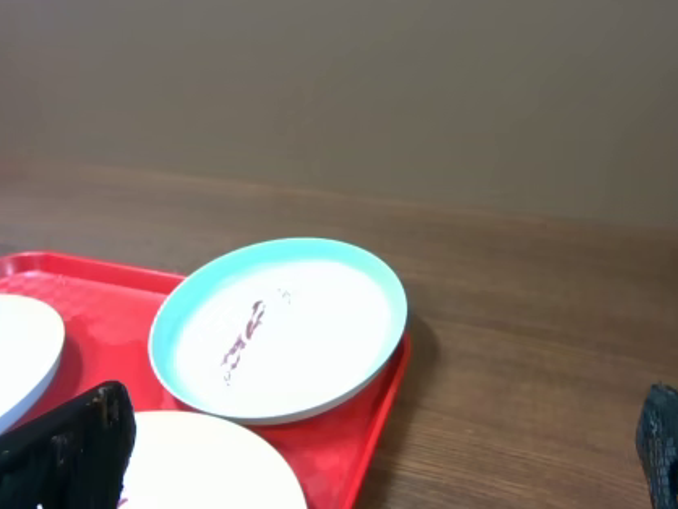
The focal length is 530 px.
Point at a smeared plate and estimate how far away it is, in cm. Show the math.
Position in the image: (278, 331)
Edge pixels: (151, 357), (406, 306)
Span in the image = √((406 − 151)² + (357 − 306)²) = 260 px
Actual span ≈ 17.9 cm
Distance from the camera = focal length × actual span / span in the image = 530 × 17.9 / 260 = 36.5 cm
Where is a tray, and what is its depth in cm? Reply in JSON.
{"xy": [107, 295], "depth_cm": 45.4}
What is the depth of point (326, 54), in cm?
60.9
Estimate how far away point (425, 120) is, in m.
0.608
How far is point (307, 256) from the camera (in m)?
0.460
